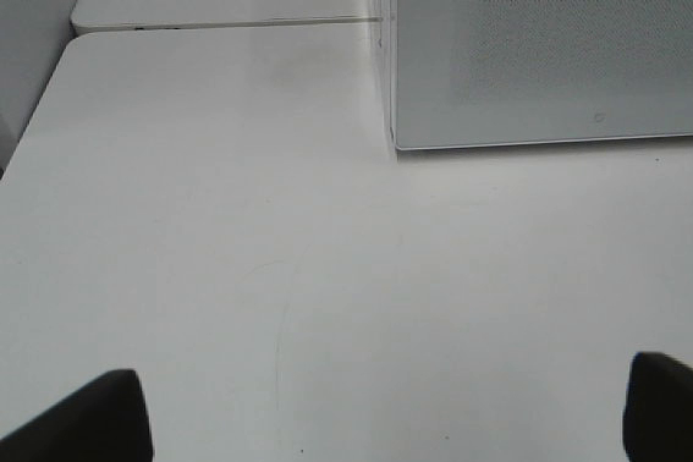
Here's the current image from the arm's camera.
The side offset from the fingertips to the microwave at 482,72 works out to eight centimetres to the right.
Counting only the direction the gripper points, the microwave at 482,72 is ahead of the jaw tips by forty-one centimetres.
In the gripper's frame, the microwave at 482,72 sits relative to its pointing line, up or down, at five centimetres up.
